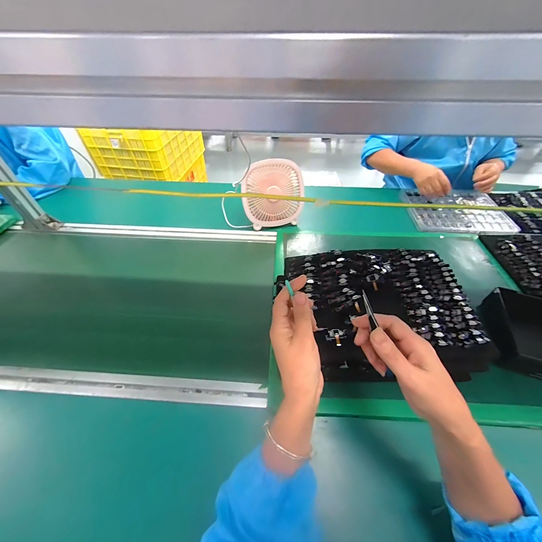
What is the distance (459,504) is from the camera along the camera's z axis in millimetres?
268

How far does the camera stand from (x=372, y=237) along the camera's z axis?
0.722 metres

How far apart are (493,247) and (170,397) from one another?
834 millimetres

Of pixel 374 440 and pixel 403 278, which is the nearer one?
pixel 374 440

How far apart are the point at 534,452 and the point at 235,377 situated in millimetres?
526

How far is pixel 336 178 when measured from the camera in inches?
45.74

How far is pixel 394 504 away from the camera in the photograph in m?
0.353

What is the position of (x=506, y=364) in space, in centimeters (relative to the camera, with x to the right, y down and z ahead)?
(41.8, 16.7, 43.2)

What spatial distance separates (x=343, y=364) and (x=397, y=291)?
17.0cm

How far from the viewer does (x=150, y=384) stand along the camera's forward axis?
46.2 centimetres

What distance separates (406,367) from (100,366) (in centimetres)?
55.2

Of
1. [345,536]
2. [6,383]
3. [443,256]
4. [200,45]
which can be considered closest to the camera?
[200,45]

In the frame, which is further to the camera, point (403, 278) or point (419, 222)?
point (419, 222)

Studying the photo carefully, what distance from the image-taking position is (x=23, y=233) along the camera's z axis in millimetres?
763

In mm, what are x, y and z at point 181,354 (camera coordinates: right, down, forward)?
(-187, 175, 510)

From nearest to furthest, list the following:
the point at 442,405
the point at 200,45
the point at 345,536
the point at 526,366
the point at 200,45, the point at 442,405, the point at 345,536, the point at 526,366

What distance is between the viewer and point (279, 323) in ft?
0.938

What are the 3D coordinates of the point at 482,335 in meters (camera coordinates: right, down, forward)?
(0.347, 0.106, 0.398)

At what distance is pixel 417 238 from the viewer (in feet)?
2.213

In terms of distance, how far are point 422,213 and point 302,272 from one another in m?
0.519

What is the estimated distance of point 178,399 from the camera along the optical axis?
1.440 feet

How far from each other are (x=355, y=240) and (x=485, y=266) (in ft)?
1.054

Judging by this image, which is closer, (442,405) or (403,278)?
(442,405)
